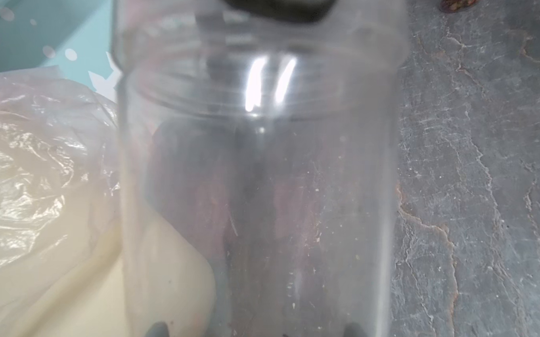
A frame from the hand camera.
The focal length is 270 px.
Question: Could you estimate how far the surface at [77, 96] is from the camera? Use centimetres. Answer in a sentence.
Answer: In this image, the depth of the surface at [77, 96] is roughly 16.9 centimetres.

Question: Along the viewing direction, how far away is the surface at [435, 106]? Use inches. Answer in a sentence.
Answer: In camera coordinates, the surface at [435, 106] has a depth of 14.3 inches.

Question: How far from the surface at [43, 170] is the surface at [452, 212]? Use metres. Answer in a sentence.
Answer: A straight line from the surface at [452, 212] to the surface at [43, 170] would be 0.338 metres long.

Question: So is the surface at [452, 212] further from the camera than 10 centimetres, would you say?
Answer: yes

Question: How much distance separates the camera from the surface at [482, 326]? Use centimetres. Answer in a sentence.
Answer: The surface at [482, 326] appears at a camera distance of 21.6 centimetres.

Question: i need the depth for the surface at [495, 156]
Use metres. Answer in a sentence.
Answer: The camera sees the surface at [495, 156] at a depth of 0.297 metres.

